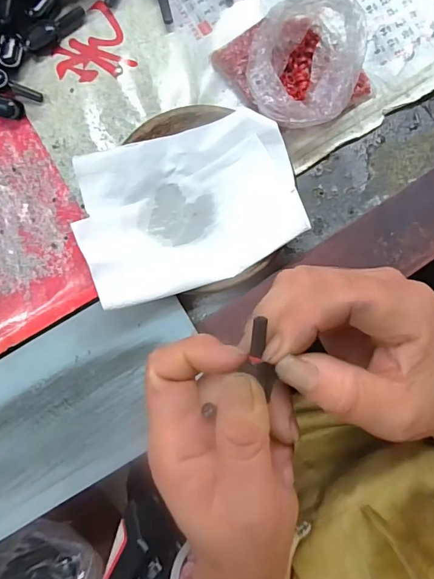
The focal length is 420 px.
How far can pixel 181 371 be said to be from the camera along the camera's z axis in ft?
0.640

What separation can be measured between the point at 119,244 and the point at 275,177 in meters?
0.101

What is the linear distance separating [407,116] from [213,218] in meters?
0.145

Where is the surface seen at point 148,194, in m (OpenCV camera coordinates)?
(-0.042, -0.060, 0.261)

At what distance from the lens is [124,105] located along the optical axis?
267 millimetres

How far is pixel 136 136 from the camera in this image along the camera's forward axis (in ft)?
0.825

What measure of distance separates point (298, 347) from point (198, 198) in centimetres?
12.5

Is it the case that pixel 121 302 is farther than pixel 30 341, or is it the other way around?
pixel 30 341

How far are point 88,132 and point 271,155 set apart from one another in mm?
120

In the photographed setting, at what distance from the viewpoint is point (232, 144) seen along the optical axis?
0.806 ft

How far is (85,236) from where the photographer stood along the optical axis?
0.247 meters

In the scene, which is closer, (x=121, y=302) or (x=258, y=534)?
(x=258, y=534)

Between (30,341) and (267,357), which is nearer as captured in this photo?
(267,357)

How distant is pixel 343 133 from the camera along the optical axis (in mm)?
260

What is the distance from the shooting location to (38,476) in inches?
11.19

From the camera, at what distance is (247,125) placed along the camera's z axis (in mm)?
240

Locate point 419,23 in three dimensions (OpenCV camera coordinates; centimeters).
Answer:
(13.3, -17.5, 24.8)

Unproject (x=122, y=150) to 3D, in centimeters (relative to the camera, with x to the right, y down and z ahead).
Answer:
(-5.7, -8.4, 24.9)

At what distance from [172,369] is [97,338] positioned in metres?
0.098

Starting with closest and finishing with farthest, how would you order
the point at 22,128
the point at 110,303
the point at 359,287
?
the point at 359,287
the point at 110,303
the point at 22,128

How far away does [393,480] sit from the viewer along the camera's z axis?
28.5cm

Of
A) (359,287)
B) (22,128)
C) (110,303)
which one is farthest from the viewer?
(22,128)

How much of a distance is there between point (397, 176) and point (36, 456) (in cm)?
28.6
